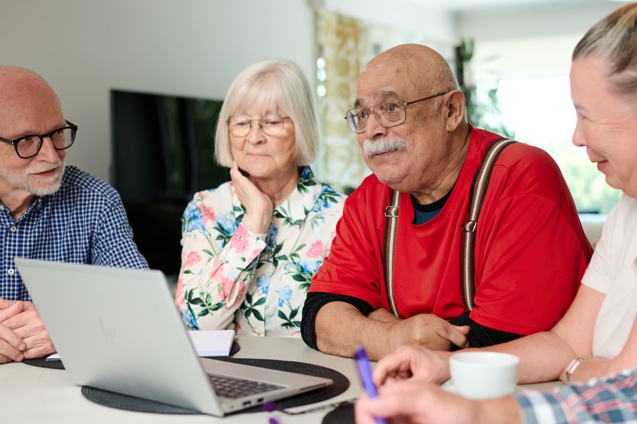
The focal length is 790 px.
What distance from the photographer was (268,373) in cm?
136

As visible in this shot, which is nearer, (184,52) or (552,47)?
(184,52)

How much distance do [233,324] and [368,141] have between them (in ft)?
2.16

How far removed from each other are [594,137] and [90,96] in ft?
12.3

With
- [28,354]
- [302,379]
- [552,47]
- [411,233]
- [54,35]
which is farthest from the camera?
[552,47]

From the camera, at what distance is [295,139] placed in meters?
2.33

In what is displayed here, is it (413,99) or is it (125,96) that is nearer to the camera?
(413,99)

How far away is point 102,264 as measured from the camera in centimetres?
225

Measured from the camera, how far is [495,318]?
160cm

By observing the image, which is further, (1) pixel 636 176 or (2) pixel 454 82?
(2) pixel 454 82

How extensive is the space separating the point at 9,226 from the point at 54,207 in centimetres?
12

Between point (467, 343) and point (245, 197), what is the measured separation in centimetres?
86

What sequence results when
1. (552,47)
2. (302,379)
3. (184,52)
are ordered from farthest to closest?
(552,47), (184,52), (302,379)

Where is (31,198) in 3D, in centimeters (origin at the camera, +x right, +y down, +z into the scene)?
(-77, -4, 221)

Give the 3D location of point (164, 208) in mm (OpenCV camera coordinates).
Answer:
(-920, -20, 4869)

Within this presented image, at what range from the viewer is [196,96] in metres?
5.40

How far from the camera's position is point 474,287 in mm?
1749

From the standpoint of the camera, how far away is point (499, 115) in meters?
8.12

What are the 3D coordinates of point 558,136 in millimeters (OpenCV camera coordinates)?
(2547, -803, 8263)

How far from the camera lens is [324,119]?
656 centimetres

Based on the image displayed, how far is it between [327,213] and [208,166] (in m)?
3.21

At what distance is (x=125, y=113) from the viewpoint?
4.67 meters

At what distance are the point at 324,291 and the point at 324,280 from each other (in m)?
0.04
